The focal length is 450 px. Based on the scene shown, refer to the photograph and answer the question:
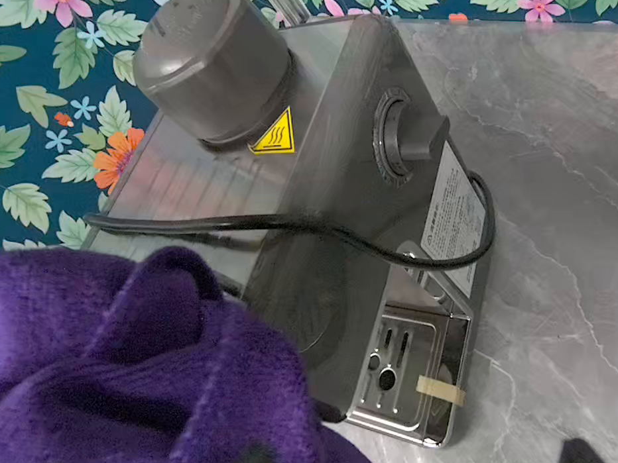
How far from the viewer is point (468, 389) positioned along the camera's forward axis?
0.393m

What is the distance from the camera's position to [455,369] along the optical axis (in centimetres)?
37.0

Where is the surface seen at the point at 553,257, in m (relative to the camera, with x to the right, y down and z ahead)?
(0.235, 0.024, 0.393)

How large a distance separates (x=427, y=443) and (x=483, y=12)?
0.515 m

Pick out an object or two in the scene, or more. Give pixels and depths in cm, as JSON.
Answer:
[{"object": "grey coffee machine", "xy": [353, 166], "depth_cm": 22.7}]

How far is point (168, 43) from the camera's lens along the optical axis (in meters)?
0.234

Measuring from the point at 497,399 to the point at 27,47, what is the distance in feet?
2.190

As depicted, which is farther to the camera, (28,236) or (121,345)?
(28,236)

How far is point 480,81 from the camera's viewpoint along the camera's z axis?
21.13 inches

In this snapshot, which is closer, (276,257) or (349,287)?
(276,257)

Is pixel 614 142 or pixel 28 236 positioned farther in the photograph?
pixel 28 236

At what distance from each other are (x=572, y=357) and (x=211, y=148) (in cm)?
32.4

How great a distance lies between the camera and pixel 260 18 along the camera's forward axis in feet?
0.788

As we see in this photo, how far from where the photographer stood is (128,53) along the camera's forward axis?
70.2 centimetres

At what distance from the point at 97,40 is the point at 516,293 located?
626 millimetres

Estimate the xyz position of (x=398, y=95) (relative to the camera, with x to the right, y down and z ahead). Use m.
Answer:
(0.054, -0.074, 0.252)

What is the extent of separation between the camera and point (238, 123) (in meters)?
0.248

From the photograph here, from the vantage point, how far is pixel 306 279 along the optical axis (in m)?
0.209
